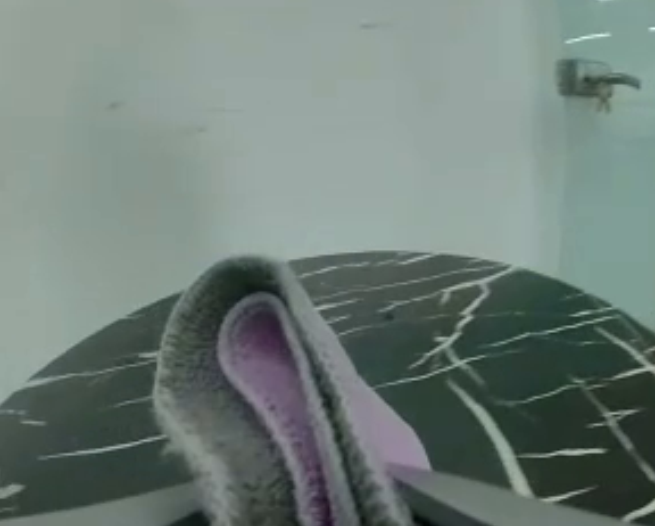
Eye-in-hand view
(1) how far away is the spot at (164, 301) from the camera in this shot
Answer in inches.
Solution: 22.9 in
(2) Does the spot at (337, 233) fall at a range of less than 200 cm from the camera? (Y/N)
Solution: Y
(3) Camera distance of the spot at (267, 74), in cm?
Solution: 57.4 cm
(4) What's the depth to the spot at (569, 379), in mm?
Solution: 249 mm
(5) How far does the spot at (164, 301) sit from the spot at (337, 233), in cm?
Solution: 34.9 cm
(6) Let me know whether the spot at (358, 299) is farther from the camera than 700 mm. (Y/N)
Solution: N
